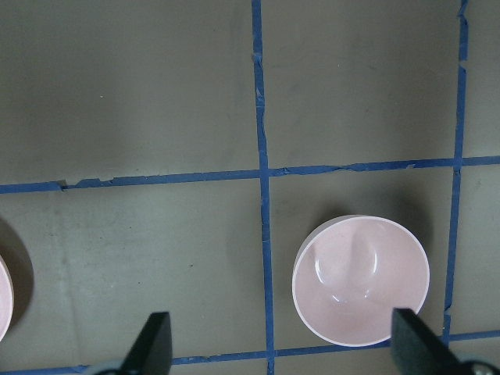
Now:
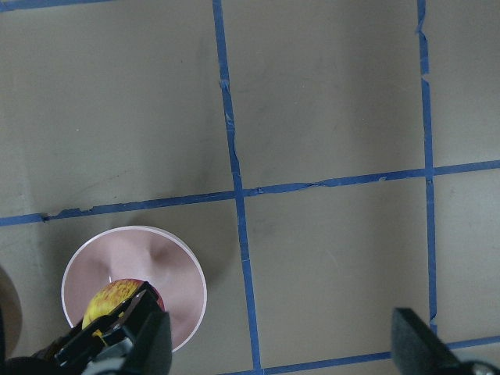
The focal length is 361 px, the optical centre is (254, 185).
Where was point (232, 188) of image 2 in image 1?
[257, 167]
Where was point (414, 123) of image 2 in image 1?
[447, 111]
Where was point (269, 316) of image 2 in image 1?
[286, 298]
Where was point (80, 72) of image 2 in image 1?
[107, 35]
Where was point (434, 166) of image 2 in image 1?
[463, 156]
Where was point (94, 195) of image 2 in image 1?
[114, 166]
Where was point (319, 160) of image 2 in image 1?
[348, 143]
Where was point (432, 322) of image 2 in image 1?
[446, 312]
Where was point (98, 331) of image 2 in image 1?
moved
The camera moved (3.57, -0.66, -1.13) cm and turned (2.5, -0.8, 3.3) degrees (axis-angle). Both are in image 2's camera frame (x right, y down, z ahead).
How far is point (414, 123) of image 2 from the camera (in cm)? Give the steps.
Match in image 1: (447, 111)
Lens distortion: small
Corrected for the turn = (447, 111) rotated by (-2.5, 0.8, -3.3) degrees = (448, 116)
Disparity in x = 448 - 414 = 34 px
Pixels from centre = 448 - 254 = 194 px
Depth = (focal length · move right - pixels from centre · move ahead) / disparity = (361 · 3.57 - 194 · (-1.13)) / 34 = (1288.77 - (-219.22)) / 34 = 1507.99 / 34 = 44.4 cm
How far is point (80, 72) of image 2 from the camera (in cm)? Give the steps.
Match in image 1: (107, 35)
Lens distortion: small
Corrected for the turn = (107, 35) rotated by (-2.5, 0.8, -3.3) degrees = (107, 62)
Disparity in x = 107 - 80 = 27 px
Pixels from centre = 107 - 254 = -147 px
Depth = (focal length · move right - pixels from centre · move ahead) / disparity = (361 · 3.57 - (-147) · (-1.13)) / 27 = (1288.77 - 166.11) / 27 = 1122.66 / 27 = 41.6 cm
